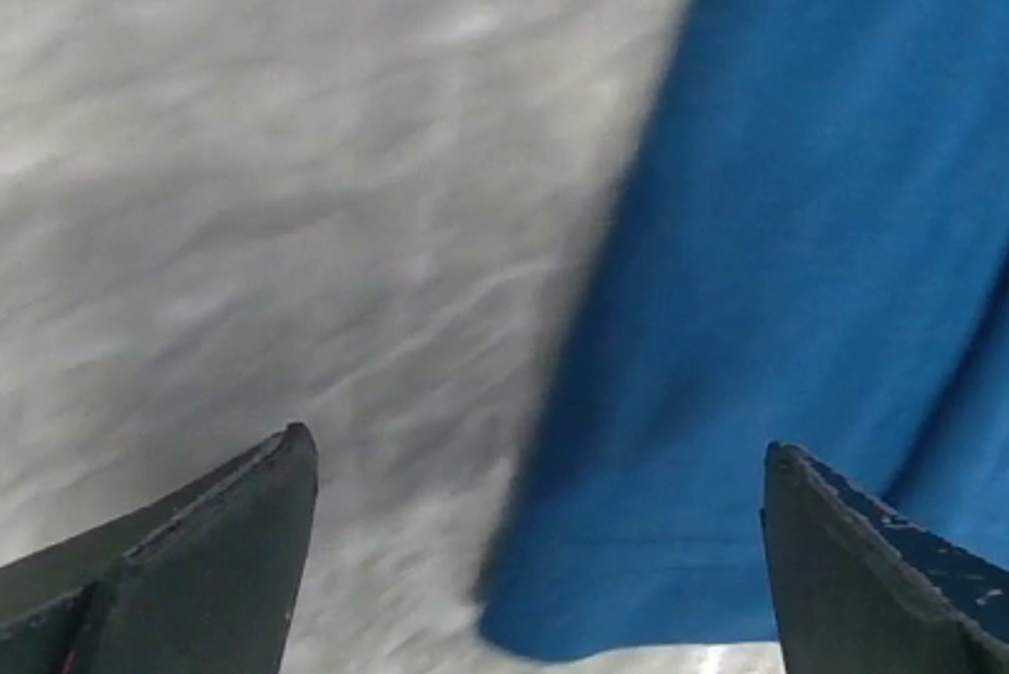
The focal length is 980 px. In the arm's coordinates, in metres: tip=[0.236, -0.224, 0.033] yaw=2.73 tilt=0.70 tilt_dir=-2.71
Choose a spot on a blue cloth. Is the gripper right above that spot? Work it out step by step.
Blue cloth: at (1007, 165)
Going straight down, the gripper lands at: (476, 403)
Error right in the picture ≈ 0.111 m
Error up in the picture ≈ 0.034 m
Picture right, in the arm's axes = (cos(yaw), sin(yaw)) = (cos(2.73), sin(2.73)) = (-0.916, 0.400)
Picture up, in the arm's axes = (-sin(yaw), cos(yaw)) = (-0.400, -0.916)
Move = error right * picture right + error up * picture up = 0.111 * (-0.916, 0.400) + 0.034 * (-0.400, -0.916) = (-0.115, 0.013) m
Goal = tip + move = (0.236, -0.224) + (-0.115, 0.013) = (0.121, -0.211) m
Distance to move = sqrt((-0.115)^2 + 0.013^2) = 0.116 m
Lined up (within 0.02 m)? 0.116 >= 0.02, so no
